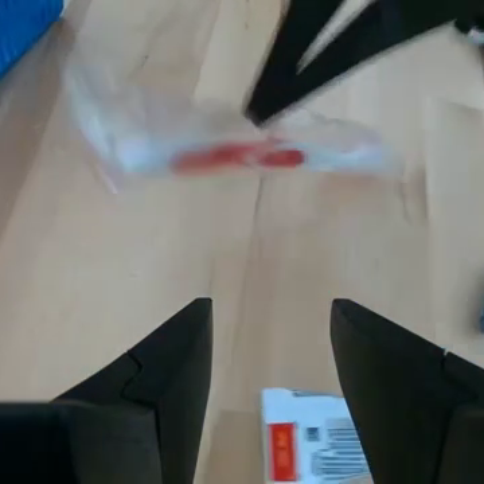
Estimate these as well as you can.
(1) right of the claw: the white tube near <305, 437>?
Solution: Yes
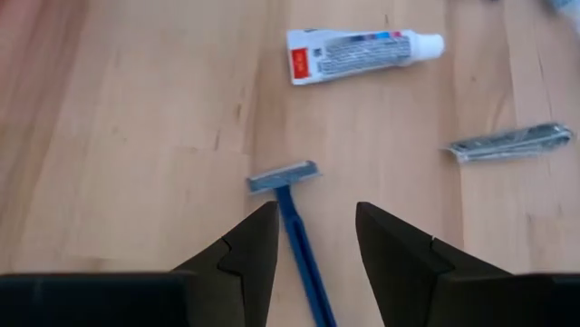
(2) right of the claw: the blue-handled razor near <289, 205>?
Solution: No
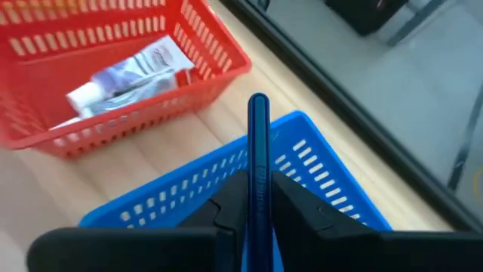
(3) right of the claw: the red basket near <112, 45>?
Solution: No
